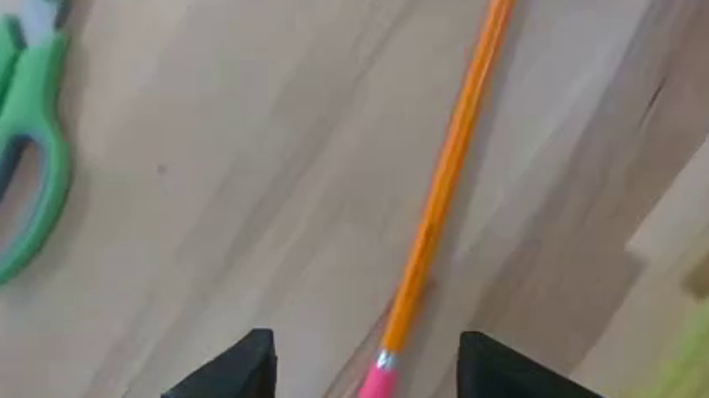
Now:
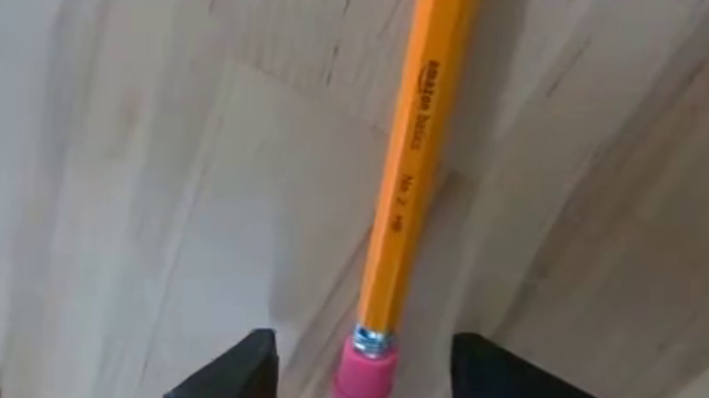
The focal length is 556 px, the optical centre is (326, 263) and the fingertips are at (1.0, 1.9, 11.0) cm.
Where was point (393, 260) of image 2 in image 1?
[406, 312]
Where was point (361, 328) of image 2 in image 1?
[384, 351]
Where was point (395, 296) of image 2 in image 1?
[404, 331]
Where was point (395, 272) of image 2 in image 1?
[406, 318]
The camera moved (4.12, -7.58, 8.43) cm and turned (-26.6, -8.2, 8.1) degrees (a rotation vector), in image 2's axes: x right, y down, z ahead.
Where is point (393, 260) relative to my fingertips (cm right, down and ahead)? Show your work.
In image 1: (406, 312)
Lens distortion: small
With the camera's turn undone = (406, 312) rotated by (26.6, 8.2, -8.1) degrees = (487, 21)
Parallax in y = 21 − 260 = -239 px
Pixels from centre = 21 − 263 = -242 px
Depth = (focal length × move down − pixels from centre × move ahead) ÷ parallax = (556 × (-7.58) − (-242) × 8.43) ÷ (-239) = (-4214.48 − (-2040.06)) ÷ (-239) = -2174.42 ÷ (-239) = 9.1 cm
Right of the camera = (x − centre x) × depth ÷ focal length = (393 − 326) × 9.1 ÷ 556 = 1.1 cm
Down from the camera = (y − centre y) × depth ÷ focal length = (260 − 263) × 9.1 ÷ 556 = 0.0 cm
From the fingertips = (right, down, depth) − fingertips = (1.1, 0.0, 9.1) − (1.0, 1.9, 11.0) = (0.1, -1.9, -1.9) cm
Between the fingers? no
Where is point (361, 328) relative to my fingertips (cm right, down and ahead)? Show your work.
In image 1: (384, 351)
Lens distortion: small
With the camera's turn undone = (384, 351) rotated by (26.6, 8.2, -8.1) degrees = (465, 70)
Parallax in y = 70 − 328 = -258 px
Pixels from centre = 70 − 263 = -193 px
Depth = (focal length × move down − pixels from centre × move ahead) ÷ parallax = (556 × (-7.58) − (-193) × 8.43) ÷ (-258) = (-4214.48 − (-1626.99)) ÷ (-258) = -2587.49 ÷ (-258) = 10.0 cm
Right of the camera = (x − centre x) × depth ÷ focal length = (361 − 326) × 10.0 ÷ 556 = 0.6 cm
Down from the camera = (y − centre y) × depth ÷ focal length = (328 − 263) × 10.0 ÷ 556 = 1.2 cm
From the fingertips = (right, down, depth) − fingertips = (0.6, 1.2, 10.0) − (1.0, 1.9, 11.0) = (-0.4, -0.7, -1.0) cm
Between the fingers? maybe
